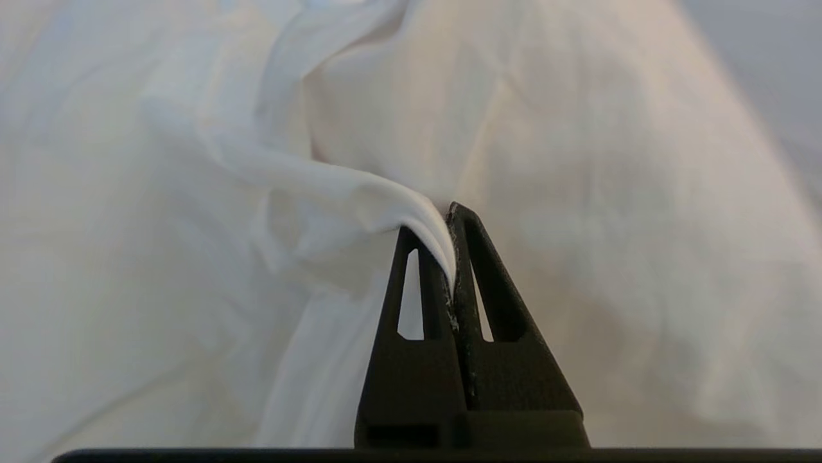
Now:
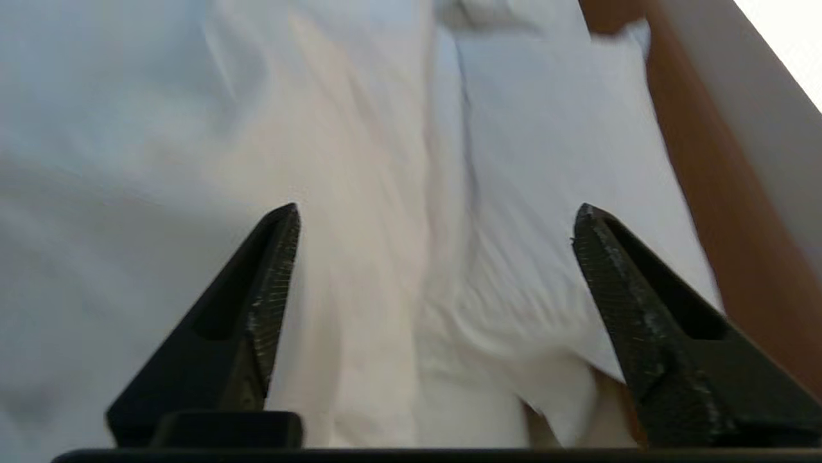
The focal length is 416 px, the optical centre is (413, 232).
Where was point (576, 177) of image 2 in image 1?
out of view
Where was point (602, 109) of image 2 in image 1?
out of view
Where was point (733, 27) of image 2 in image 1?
out of view
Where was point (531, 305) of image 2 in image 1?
out of view
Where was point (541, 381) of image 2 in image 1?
out of view
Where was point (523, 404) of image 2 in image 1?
out of view
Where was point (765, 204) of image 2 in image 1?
out of view
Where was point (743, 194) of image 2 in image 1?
out of view
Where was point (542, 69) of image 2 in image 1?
out of view
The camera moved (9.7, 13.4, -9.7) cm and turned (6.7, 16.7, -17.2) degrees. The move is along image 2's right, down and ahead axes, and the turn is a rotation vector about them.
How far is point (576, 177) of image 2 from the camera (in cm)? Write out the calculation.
In image 1: out of view, so can't triangulate
Estimated depth ≈ 59.2 cm
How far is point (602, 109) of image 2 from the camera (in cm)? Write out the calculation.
In image 1: out of view, so can't triangulate
Estimated depth ≈ 67.9 cm
